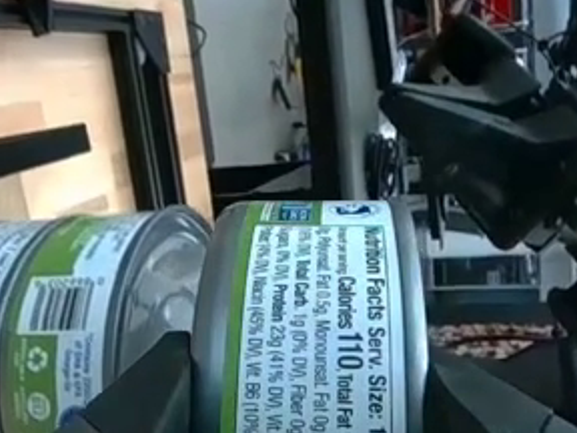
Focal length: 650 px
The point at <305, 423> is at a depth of 84 millimetres.
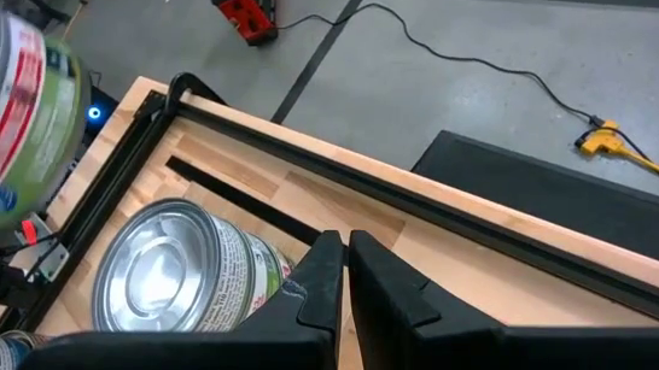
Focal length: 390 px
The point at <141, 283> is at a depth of 202 millimetres.
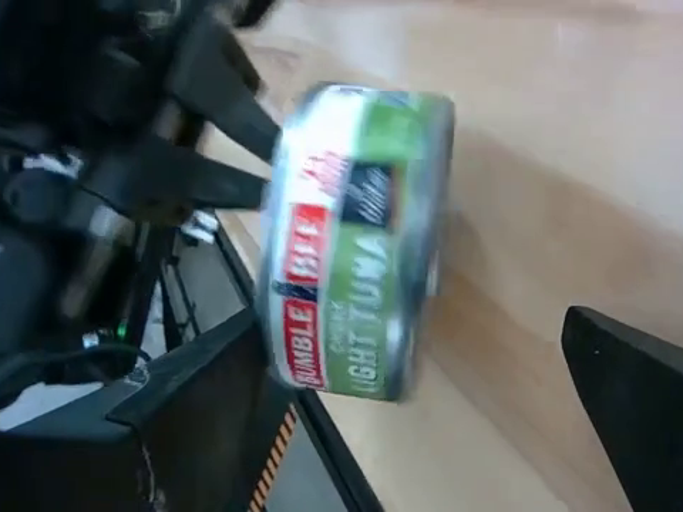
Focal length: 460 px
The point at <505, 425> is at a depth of 133 millimetres.
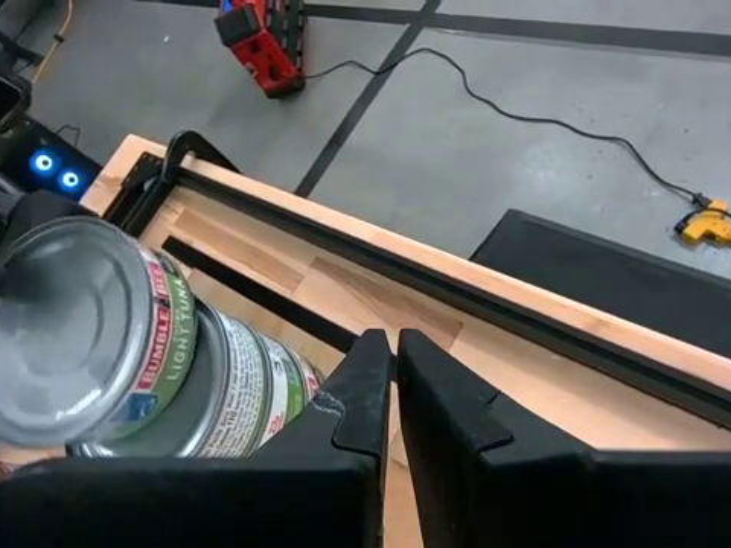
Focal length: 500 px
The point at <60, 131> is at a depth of 2947 millimetres.
